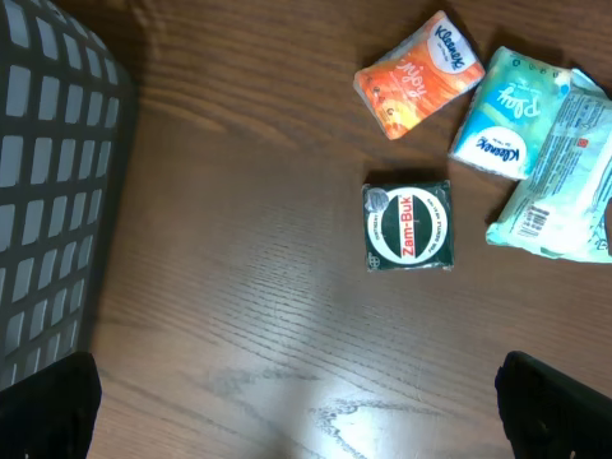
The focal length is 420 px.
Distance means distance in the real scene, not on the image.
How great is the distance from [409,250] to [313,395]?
15.4cm

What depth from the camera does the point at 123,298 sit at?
36.6 cm

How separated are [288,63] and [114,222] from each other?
19.9cm

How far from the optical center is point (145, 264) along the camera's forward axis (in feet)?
1.174

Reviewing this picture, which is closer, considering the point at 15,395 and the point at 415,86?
the point at 15,395

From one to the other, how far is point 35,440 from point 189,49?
31.4 cm

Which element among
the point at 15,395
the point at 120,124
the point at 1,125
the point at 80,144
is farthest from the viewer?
the point at 120,124

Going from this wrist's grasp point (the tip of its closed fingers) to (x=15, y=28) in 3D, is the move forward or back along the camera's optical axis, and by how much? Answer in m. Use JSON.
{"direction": "forward", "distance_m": 0.094}

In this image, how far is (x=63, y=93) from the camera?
228 mm

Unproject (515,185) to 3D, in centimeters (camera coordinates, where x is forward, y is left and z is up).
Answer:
(30.7, -15.4, 3.2)

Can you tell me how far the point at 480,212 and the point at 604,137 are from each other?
0.089m

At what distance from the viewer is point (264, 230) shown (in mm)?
339

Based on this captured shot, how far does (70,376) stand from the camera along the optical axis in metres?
0.084

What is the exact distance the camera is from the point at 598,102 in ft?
0.870

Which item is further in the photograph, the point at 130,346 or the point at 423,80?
the point at 130,346

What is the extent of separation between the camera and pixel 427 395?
1.115ft

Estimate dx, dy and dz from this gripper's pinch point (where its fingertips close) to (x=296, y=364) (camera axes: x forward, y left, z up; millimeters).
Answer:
(257, 5, -81)

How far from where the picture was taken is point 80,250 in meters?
0.297

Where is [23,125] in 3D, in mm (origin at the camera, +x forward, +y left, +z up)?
(204, 143, 53)

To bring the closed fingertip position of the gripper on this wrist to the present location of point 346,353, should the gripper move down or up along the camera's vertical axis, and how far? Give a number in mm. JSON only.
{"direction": "down", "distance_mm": 69}

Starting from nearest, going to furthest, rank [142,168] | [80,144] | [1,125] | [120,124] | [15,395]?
[15,395] < [1,125] < [80,144] < [120,124] < [142,168]

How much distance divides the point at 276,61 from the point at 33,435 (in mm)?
298

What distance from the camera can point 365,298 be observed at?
33.6cm

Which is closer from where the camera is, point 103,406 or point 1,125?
point 1,125

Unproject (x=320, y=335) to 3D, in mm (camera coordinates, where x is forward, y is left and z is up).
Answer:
(345, -12, -89)

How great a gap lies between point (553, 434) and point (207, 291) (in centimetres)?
30.6

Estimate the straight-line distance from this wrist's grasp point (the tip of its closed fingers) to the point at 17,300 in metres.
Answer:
0.221
